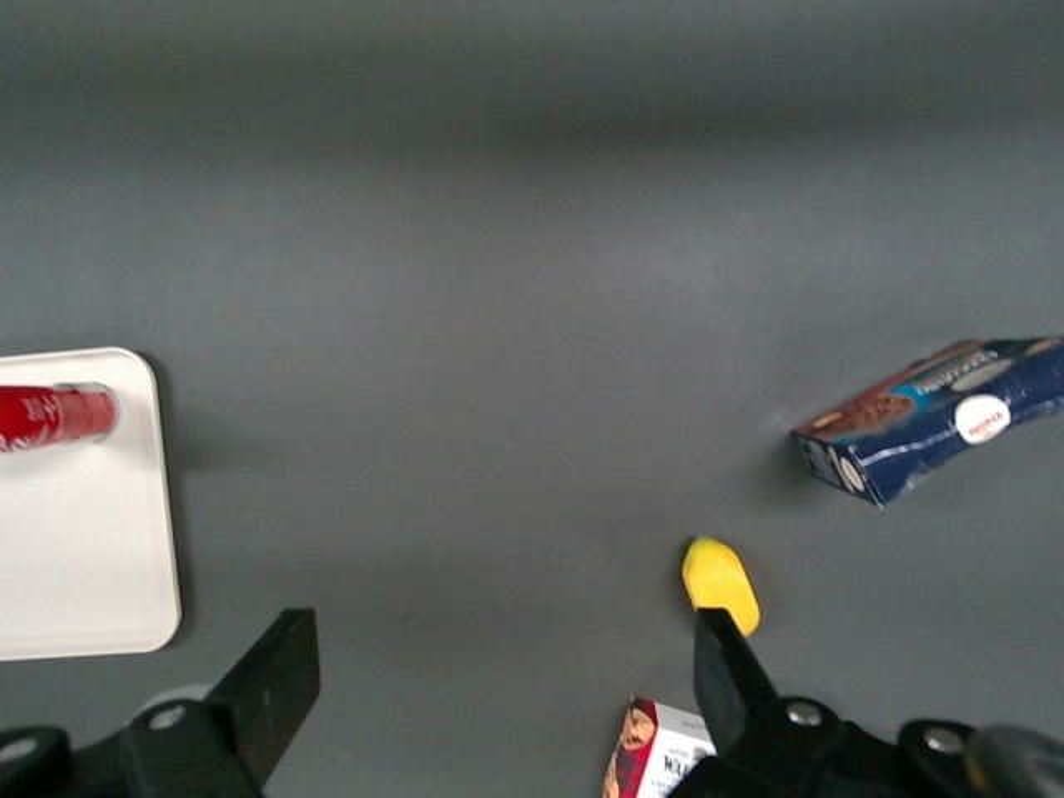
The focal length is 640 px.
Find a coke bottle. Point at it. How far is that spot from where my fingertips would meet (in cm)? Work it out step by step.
Where the fingertips would meet: pixel (499, 620), depth ≈ 15.5 cm
Coke bottle: pixel (50, 413), depth ≈ 46.9 cm
Ahead = object depth − fingertip depth = 46.9 − 15.5 = 31.4 cm
Right of the fingertips ≈ -35.2 cm
Down from the fingertips ≈ -4.4 cm
Distance = √(ahead² + right² + down²) = √(31.4² + (-35.2)² + (-4.4)²) = 47.4 cm
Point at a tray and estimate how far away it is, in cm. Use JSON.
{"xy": [82, 549], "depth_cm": 55.5}
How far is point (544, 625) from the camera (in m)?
0.537
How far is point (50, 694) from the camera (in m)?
0.562
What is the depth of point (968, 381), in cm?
43.3
